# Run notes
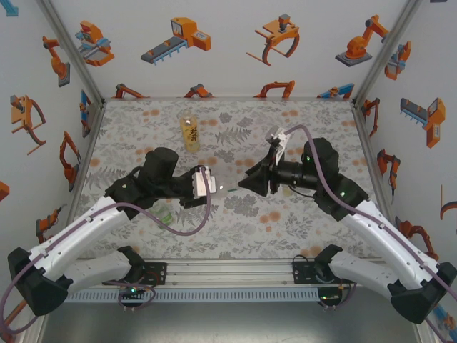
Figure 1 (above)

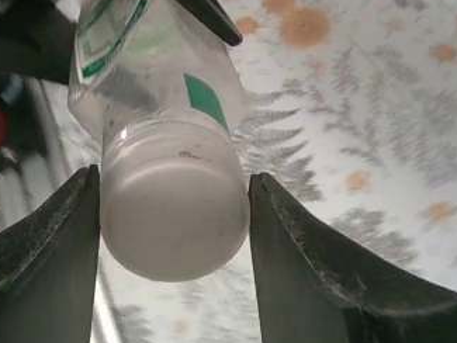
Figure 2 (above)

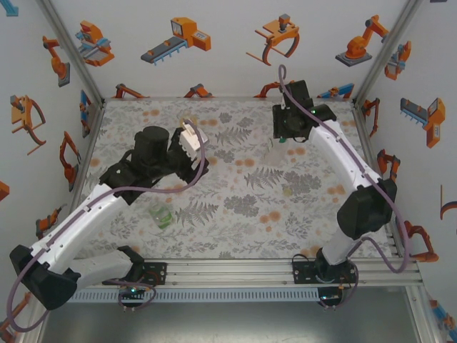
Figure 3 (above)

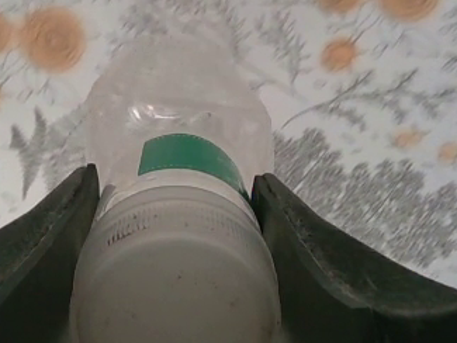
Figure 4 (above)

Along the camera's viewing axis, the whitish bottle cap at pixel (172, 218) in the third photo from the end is 0.141 meters out.
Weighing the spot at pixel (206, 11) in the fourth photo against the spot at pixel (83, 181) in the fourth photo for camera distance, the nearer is the spot at pixel (83, 181) in the fourth photo.
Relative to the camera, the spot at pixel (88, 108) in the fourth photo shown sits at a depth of 0.340 meters.
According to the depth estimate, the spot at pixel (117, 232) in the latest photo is 0.107 meters from the camera.
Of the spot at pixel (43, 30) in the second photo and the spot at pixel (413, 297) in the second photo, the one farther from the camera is the spot at pixel (43, 30) in the second photo.
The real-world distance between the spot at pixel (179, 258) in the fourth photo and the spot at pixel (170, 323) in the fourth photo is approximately 0.013 meters.
